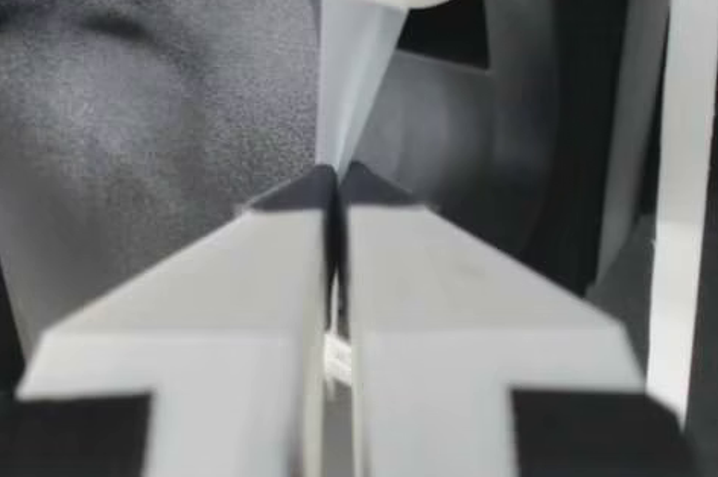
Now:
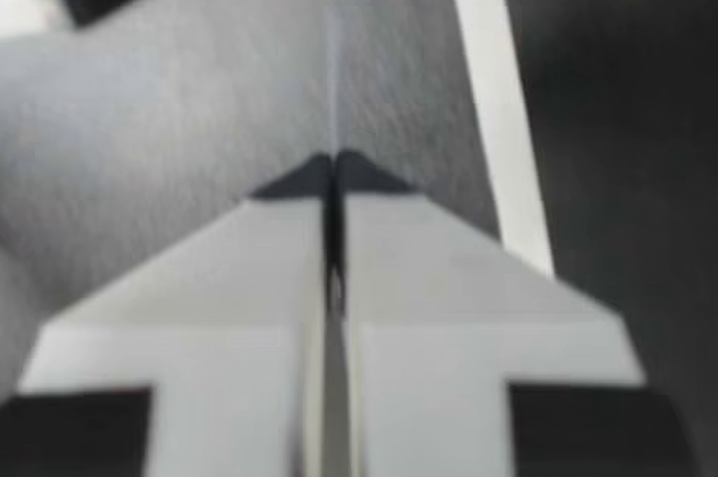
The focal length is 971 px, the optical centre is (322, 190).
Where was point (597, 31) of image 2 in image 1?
out of view
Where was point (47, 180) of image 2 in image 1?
hidden
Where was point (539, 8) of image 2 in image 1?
[713, 370]
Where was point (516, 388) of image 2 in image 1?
on the gripper
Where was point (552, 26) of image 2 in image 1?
out of view
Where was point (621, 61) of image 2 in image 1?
out of view
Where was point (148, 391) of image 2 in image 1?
on the gripper
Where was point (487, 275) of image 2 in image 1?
on the gripper
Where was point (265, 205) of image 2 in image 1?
on the gripper
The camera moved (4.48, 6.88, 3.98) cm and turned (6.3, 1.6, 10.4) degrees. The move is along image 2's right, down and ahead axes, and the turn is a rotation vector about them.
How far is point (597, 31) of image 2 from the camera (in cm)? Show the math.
Match in image 1: out of view, so can't triangulate
Depth by eye ≈ 14.1 cm
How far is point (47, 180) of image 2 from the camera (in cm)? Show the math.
Match in image 1: hidden, so can't triangulate
Depth by eye ≈ 25.7 cm
